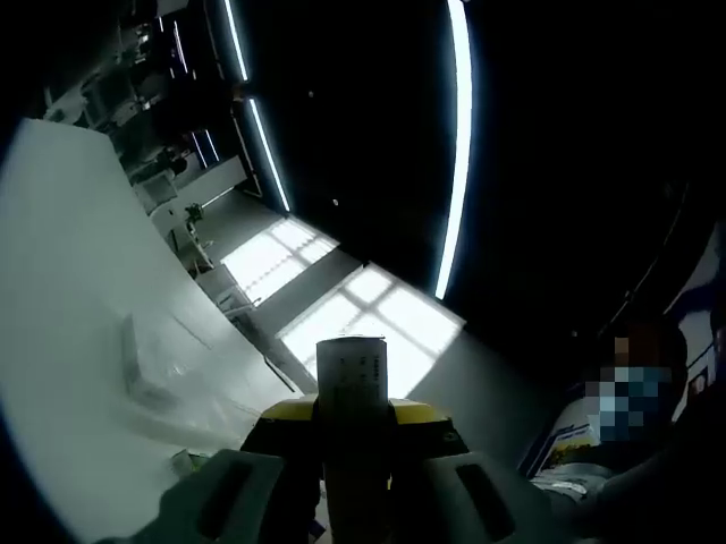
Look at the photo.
> Need depth of point column 287, row 288 from the camera. No need to be exact.
12 feet.
> Measure how far point column 287, row 288 and point column 486, row 408 are from each other. No need to be exact.
10 feet.
> How far does point column 200, row 146 lie from the point of view of this shot? No need to be exact.
14 feet.
> At what distance from the camera does point column 462, row 145 appear? No need to be exact.
4 feet.
